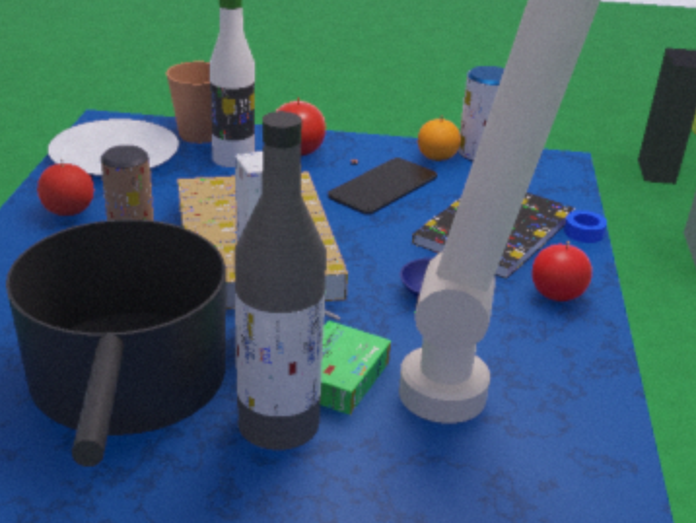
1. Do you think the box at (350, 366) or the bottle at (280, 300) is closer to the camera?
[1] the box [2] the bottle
2
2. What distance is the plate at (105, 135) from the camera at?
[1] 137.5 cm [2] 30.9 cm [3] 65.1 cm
1
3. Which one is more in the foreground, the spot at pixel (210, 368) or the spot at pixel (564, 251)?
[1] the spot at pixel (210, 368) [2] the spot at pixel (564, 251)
1
